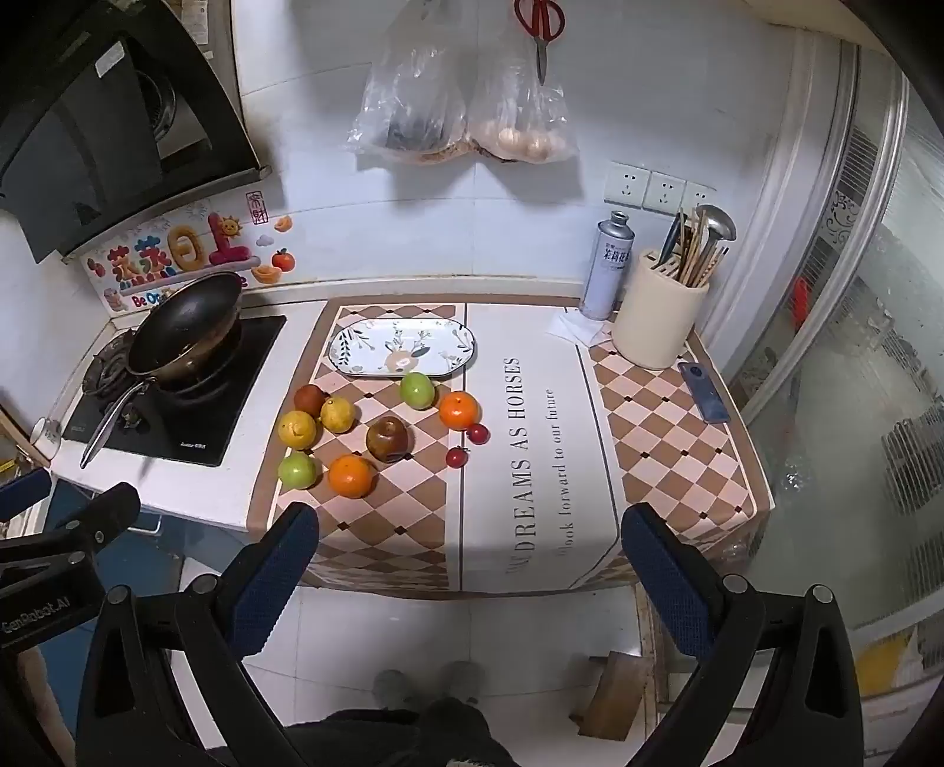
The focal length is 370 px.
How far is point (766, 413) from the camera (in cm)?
62.1
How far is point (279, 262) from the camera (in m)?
0.743
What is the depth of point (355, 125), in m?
0.419
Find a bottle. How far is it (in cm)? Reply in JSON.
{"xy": [614, 238], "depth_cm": 62.3}
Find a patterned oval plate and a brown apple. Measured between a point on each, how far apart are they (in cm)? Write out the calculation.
Patterned oval plate: at (388, 347), depth ~ 70.0 cm
Brown apple: at (388, 438), depth ~ 51.8 cm
Gap in the image plane ~ 16.3 cm
Depth gap = 70.0 - 51.8 = 18.2 cm
Straight-line distance = sqrt(gap in the image plane**2 + depth gap**2) = sqrt(16.3**2 + 18.2**2) = 24.4 cm
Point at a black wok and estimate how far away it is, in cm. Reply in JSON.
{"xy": [175, 339], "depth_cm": 63.7}
